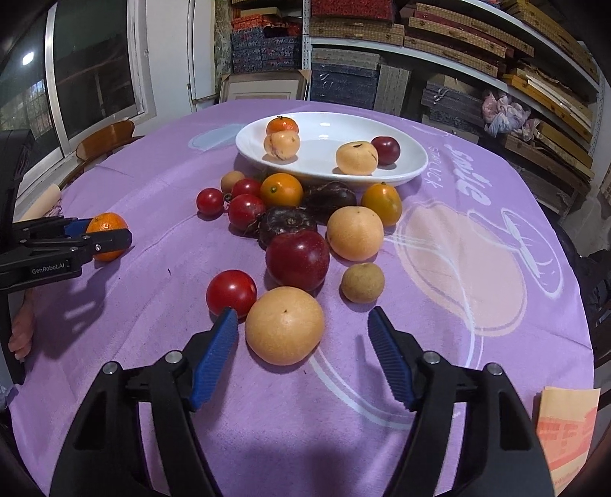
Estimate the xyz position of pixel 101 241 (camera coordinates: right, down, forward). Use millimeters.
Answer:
(-160, -9, 137)

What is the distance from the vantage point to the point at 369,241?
16.4cm

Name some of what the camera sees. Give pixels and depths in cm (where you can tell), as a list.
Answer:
- orange paper packet [565, 428]
- pale orange round fruit [285, 331]: 11.1 cm
- red tomato [231, 293]: 12.9 cm

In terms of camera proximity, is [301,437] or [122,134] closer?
[301,437]

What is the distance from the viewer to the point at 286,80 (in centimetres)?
112.0

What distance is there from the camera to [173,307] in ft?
0.48

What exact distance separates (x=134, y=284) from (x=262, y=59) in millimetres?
1683

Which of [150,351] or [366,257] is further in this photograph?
[366,257]

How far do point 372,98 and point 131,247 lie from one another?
1.38 m

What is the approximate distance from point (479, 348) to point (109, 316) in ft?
0.92

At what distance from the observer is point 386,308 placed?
150 millimetres

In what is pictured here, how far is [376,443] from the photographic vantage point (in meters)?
0.09

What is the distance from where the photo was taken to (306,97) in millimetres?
1160

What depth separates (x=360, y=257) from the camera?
0.554 feet

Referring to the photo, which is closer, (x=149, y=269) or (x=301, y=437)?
(x=301, y=437)

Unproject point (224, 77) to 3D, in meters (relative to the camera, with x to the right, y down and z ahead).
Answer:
(-0.531, -1.203, 1.227)

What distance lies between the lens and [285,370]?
0.399 feet

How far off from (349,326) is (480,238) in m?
0.19
